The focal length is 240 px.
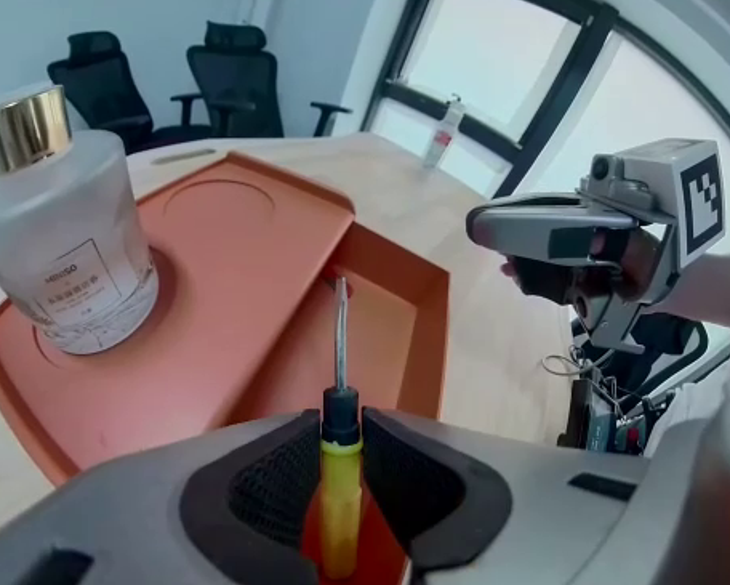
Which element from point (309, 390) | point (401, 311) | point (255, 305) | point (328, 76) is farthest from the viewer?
point (328, 76)

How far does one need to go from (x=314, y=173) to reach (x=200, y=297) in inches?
14.14

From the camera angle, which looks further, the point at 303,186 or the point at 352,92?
the point at 352,92

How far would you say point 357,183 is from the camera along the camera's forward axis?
1.394 ft

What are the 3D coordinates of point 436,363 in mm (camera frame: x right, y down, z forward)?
(48, 47, 158)

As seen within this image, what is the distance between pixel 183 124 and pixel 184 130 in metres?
0.063

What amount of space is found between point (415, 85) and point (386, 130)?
314 millimetres

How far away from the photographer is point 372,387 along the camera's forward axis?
179mm

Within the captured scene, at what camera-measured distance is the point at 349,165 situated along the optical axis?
474 millimetres

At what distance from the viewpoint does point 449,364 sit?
23.0 cm

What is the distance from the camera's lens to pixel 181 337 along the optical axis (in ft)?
0.293

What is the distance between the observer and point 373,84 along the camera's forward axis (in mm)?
1152

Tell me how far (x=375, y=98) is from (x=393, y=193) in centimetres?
123.0

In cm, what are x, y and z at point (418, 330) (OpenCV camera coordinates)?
(4.9, 3.5, 21.8)

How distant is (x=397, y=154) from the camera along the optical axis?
66.4 centimetres

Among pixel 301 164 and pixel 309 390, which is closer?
pixel 309 390

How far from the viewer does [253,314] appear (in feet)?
0.367

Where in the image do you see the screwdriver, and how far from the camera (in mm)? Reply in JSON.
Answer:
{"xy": [340, 446], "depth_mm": 100}
